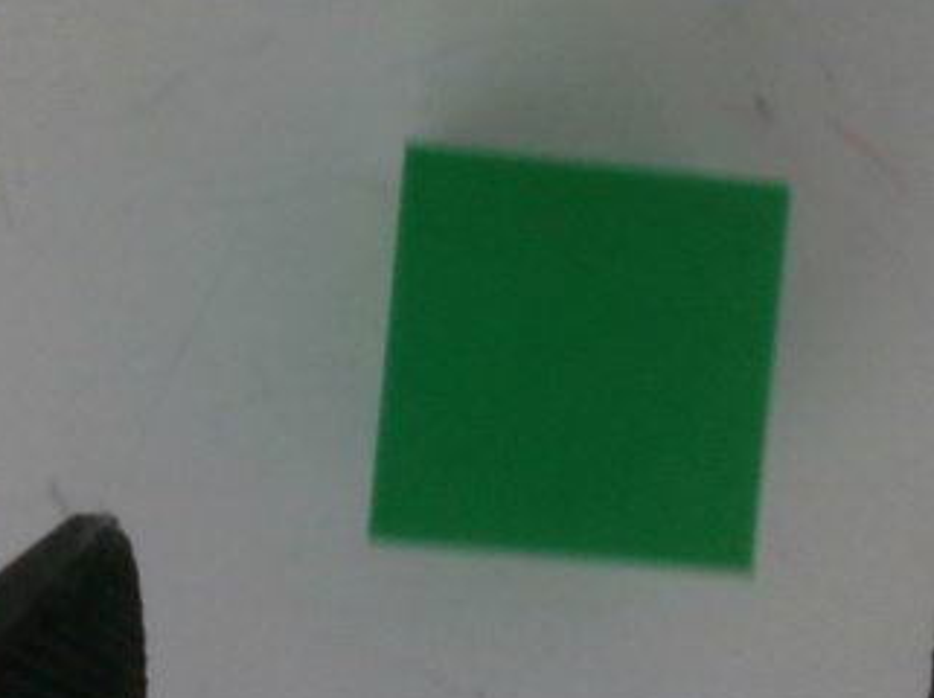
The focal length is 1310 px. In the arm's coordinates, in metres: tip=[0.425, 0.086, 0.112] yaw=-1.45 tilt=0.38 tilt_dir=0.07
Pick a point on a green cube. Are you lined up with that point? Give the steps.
Green cube: at (580, 356)
Going straight down, the gripper lands at: (516, 515)
Offset right in the picture: about 0.007 m
Offset up in the picture: about 0.020 m
Picture right, in the arm's axes = (cos(yaw), sin(yaw)) = (cos(-1.45), sin(-1.45)) = (0.121, -0.993)
Picture up, in the arm's axes = (-sin(yaw), cos(yaw)) = (0.993, 0.121)
Move = offset right * picture right + offset up * picture up = 0.007 * (0.121, -0.993) + 0.020 * (0.993, 0.121) = (0.021, -0.005) m
Target = tip + move = (0.425, 0.086) + (0.021, -0.005) = (0.446, 0.081) m
Length of the move = sqrt(0.021^2 + (-0.005)^2) = 0.022 m
Lined up (within 0.02 m)? 0.022 >= 0.02, so no
